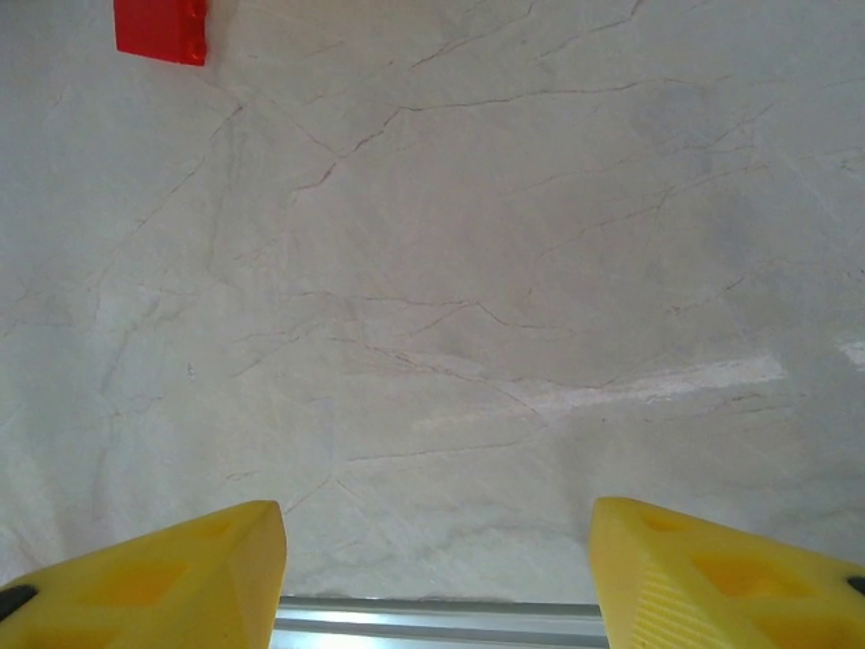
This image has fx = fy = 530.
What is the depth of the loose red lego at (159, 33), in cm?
25.0
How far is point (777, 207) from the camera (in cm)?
17.6
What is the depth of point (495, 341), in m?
0.233
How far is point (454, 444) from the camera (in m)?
0.260
